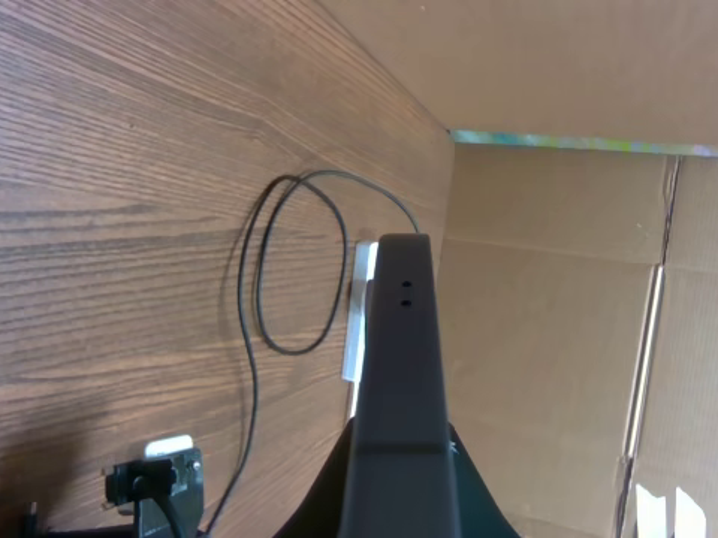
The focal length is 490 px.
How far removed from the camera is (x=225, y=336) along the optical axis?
19.34 inches

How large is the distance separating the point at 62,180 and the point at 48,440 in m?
0.175

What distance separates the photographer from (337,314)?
68.8cm

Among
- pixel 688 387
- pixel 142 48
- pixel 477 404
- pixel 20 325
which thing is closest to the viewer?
pixel 20 325

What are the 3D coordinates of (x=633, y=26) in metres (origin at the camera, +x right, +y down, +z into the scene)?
(0.290, -0.257, 0.483)

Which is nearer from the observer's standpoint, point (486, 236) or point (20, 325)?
point (20, 325)

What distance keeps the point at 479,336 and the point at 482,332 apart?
0.47 inches

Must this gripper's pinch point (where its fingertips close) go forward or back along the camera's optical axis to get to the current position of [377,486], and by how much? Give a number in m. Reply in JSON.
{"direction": "back", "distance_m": 0.027}

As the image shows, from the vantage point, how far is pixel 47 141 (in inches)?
12.68

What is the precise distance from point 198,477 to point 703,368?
89.6 cm

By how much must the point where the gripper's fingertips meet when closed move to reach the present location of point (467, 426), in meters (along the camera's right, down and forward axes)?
(0.227, 0.307, 0.935)

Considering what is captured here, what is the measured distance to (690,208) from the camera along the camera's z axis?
845 mm

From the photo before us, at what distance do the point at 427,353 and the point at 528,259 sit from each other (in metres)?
0.952

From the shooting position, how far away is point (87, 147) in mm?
345

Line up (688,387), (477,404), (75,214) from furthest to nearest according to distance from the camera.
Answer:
(477,404), (688,387), (75,214)

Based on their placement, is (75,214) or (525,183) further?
(525,183)

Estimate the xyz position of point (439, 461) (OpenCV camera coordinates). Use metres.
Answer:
(0.012, 0.029, 0.072)

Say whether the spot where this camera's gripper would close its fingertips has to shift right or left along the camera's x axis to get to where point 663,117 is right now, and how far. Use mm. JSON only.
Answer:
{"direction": "right", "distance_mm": 464}

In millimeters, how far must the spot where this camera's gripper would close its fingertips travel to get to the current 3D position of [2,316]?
312

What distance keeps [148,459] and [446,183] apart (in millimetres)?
848

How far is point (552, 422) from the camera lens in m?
0.950

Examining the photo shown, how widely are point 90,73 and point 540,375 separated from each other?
0.902m

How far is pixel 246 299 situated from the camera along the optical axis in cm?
51.1

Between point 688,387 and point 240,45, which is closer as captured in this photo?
point 240,45

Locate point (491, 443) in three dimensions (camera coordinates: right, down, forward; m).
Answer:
(0.282, 0.370, 1.006)

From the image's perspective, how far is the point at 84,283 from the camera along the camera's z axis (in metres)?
0.356

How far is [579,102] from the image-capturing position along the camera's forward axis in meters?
0.707
